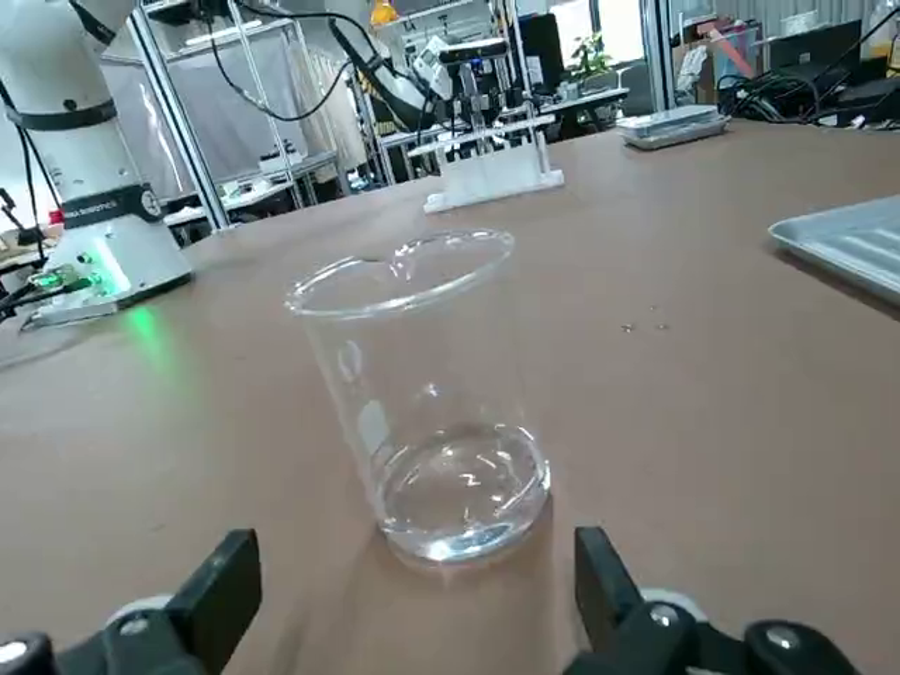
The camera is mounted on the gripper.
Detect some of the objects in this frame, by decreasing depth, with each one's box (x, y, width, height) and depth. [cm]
1. black computer monitor: [771, 20, 91, 50]; 102.0 cm
2. gray metal tray: [769, 195, 131, 109]; 34.2 cm
3. clear glass beaker: [288, 231, 262, 331]; 18.4 cm

